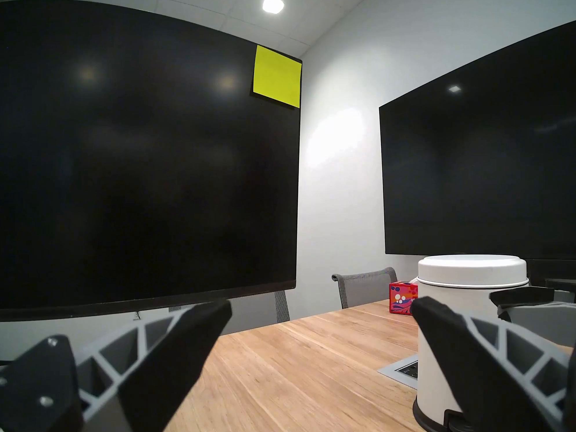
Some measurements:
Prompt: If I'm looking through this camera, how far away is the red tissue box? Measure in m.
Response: 1.105 m.

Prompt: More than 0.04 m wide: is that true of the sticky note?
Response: Yes.

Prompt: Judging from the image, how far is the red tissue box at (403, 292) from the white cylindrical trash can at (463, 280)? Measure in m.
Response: 0.760 m.

